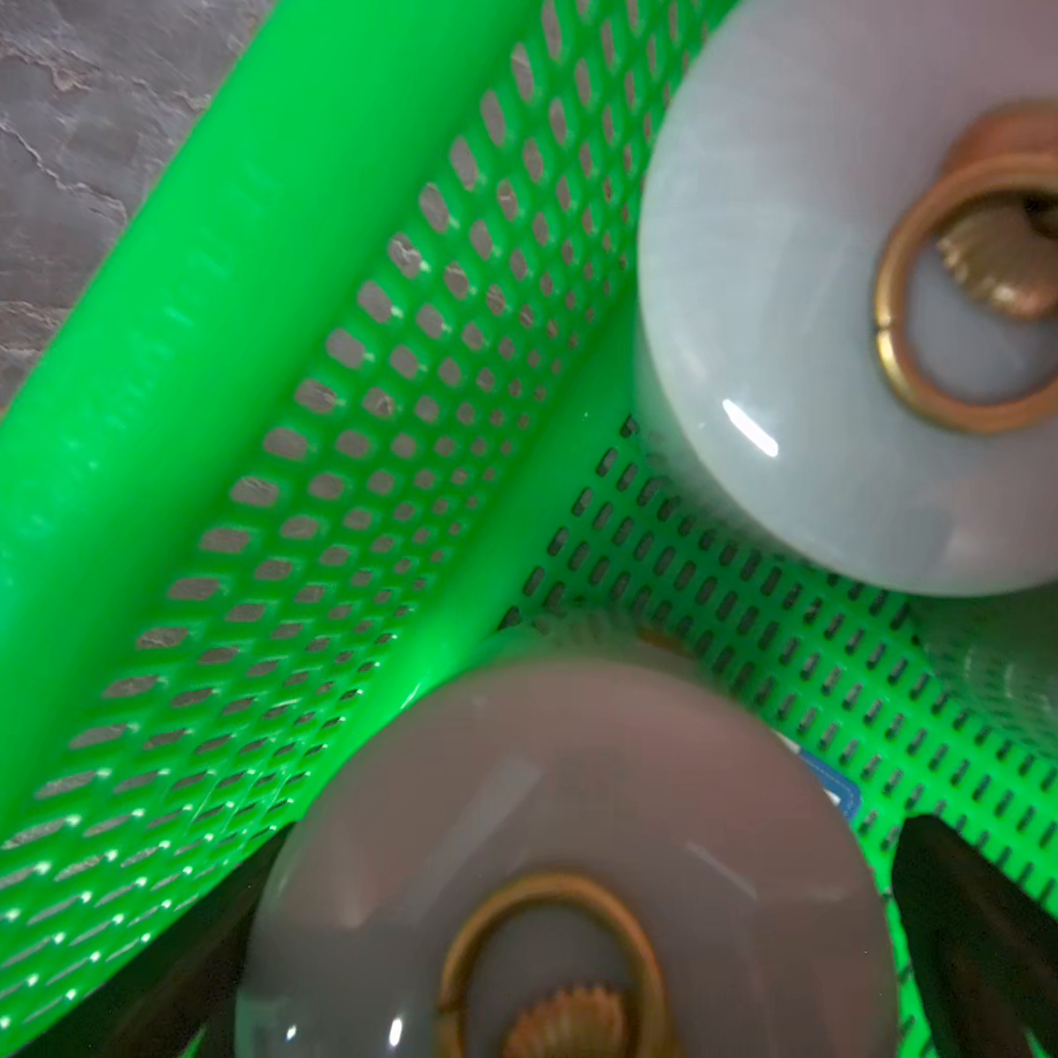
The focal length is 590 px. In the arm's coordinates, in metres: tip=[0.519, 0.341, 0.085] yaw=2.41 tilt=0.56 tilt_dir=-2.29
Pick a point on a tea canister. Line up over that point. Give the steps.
Tea canister: pixel (563, 824)
Where the gripper would land: (606, 858)
Offset right in the picture ≈ -0.005 m
Offset up in the picture ≈ 0.016 m
Picture right, in the arm's axes = (cos(yaw), sin(yaw)) = (cos(2.41), sin(2.41)) = (-0.744, 0.668)
Picture up, in the arm's axes = (-sin(yaw), cos(yaw)) = (-0.668, -0.744)
Move = offset right · picture right + offset up · picture up = -0.005 · (-0.744, 0.668) + 0.016 · (-0.668, -0.744) = (-0.007, -0.015) m
Goal = tip + move = (0.519, 0.341) + (-0.007, -0.015) = (0.512, 0.326) m
Length of the move = √((-0.007)² + (-0.015)²) = 0.017 m
Lined up already (within 0.02 m)? 0.017 < 0.02, so yes
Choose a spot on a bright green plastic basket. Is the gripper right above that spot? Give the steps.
Bright green plastic basket: pixel (69, 475)
Where the gripper would land: (606, 858)
Offset right in the picture ≈ -0.060 m
Offset up in the picture ≈ 0.051 m
Picture right, in the arm's axes = (cos(yaw), sin(yaw)) = (cos(2.41), sin(2.41)) = (-0.744, 0.668)
Picture up, in the arm's axes = (-sin(yaw), cos(yaw)) = (-0.668, -0.744)
Move = offset right · picture right + offset up · picture up = -0.060 · (-0.744, 0.668) + 0.051 · (-0.668, -0.744) = (0.011, -0.078) m
Goal = tip + move = (0.519, 0.341) + (0.011, -0.078) = (0.530, 0.263) m
Length of the move = √(0.011² + (-0.078)²) = 0.079 m
Lined up (within 0.02 m)? 0.079 ≥ 0.02, so no
